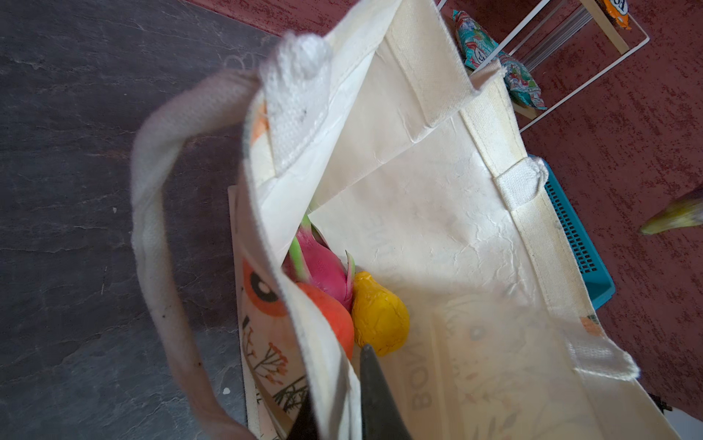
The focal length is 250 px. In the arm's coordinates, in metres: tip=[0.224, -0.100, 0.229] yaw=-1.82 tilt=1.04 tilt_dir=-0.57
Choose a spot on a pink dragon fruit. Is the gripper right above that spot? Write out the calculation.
Pink dragon fruit: pixel (313, 266)
Spot straight below the gripper: (247, 362)
Error right in the picture ≈ 0.033 m
Error up in the picture ≈ 0.077 m
Picture right, in the arm's axes = (cos(yaw), sin(yaw)) = (cos(-1.82), sin(-1.82)) = (-0.247, -0.969)
Picture up, in the arm's axes = (-sin(yaw), cos(yaw)) = (0.969, -0.247)
Move = error right · picture right + error up · picture up = 0.033 · (-0.247, -0.969) + 0.077 · (0.969, -0.247) = (0.066, -0.051) m
Target = tip + move = (0.224, -0.100) + (0.066, -0.051) = (0.290, -0.151) m
Length of the move = √(0.066² + (-0.051)²) = 0.083 m
Lined up (within 0.02 m)? 0.083 ≥ 0.02, so no
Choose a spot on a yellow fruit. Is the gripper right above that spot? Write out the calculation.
Yellow fruit: pixel (379, 312)
Spot straight below the gripper: (247, 362)
Error right in the picture ≈ 0.104 m
Error up in the picture ≈ 0.041 m
Picture right, in the arm's axes = (cos(yaw), sin(yaw)) = (cos(-1.82), sin(-1.82)) = (-0.247, -0.969)
Picture up, in the arm's axes = (-sin(yaw), cos(yaw)) = (0.969, -0.247)
Move = error right · picture right + error up · picture up = 0.104 · (-0.247, -0.969) + 0.041 · (0.969, -0.247) = (0.014, -0.111) m
Target = tip + move = (0.224, -0.100) + (0.014, -0.111) = (0.238, -0.211) m
Length of the move = √(0.014² + (-0.111)²) = 0.112 m
Lined up (within 0.02 m)? 0.112 ≥ 0.02, so no
